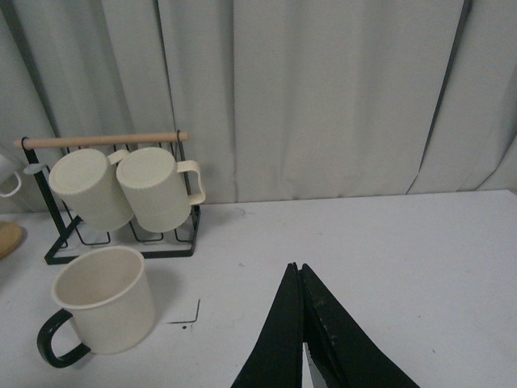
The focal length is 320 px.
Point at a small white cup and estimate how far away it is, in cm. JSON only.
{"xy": [149, 178], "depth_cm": 39.6}
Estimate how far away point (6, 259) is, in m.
0.500
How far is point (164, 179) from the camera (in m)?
0.395
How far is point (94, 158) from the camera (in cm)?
41.0
